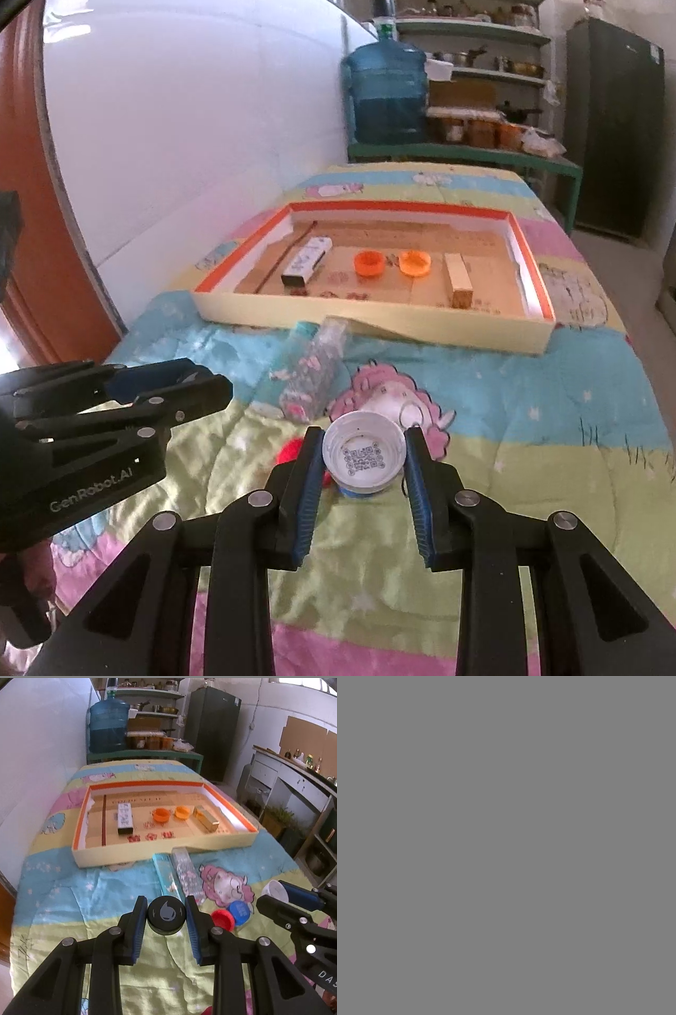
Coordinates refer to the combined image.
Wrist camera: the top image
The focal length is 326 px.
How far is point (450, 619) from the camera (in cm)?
10.8
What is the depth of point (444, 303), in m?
0.269
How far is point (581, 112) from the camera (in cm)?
119.9
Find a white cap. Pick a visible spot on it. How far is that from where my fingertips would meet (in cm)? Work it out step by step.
Where the fingertips would meet: pixel (369, 442), depth ≈ 12.9 cm
White cap: pixel (364, 455), depth ≈ 11.4 cm
Ahead = object depth - fingertip depth = 11.4 - 12.9 = -1.5 cm
Right of the fingertips ≈ -0.2 cm
Down from the fingertips ≈ 0.1 cm
Distance = √(ahead² + right² + down²) = √((-1.5)² + (-0.2)² + 0.1²) = 1.5 cm
